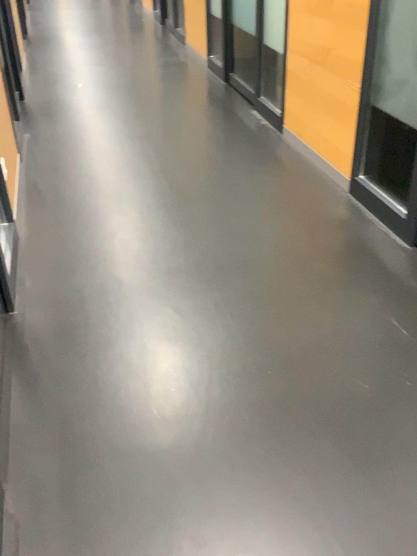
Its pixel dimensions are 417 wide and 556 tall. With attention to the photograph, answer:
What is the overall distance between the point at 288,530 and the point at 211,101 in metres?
3.97

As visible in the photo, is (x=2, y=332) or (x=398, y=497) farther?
(x=2, y=332)

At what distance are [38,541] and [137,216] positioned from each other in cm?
187

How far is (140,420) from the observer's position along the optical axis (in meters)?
1.87

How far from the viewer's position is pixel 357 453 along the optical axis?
1.73m

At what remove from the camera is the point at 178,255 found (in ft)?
9.01

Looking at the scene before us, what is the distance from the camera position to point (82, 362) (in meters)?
2.11

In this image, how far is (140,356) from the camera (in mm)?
2123

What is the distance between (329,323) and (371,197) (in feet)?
3.79

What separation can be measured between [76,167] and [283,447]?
8.35 feet

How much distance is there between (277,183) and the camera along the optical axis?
3410 mm

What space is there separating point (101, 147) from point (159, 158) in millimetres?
483

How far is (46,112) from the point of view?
15.6 feet

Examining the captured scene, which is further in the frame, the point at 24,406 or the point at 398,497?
the point at 24,406

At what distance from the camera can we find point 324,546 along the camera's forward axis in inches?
58.6

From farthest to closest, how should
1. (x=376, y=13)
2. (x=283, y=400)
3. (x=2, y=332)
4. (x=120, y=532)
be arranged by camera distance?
(x=376, y=13) > (x=2, y=332) > (x=283, y=400) > (x=120, y=532)

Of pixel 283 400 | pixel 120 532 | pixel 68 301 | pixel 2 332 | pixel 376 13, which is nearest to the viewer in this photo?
pixel 120 532

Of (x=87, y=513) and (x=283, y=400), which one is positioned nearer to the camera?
(x=87, y=513)

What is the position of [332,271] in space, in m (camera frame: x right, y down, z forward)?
(0.55, -0.03, 2.57)

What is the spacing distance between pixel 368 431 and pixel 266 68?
3297 millimetres

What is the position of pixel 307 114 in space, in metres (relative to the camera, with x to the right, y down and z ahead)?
(0.63, -1.04, 3.70)

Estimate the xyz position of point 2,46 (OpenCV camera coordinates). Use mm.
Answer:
(-1326, -1495, 3738)

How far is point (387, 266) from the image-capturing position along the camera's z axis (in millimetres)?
2593
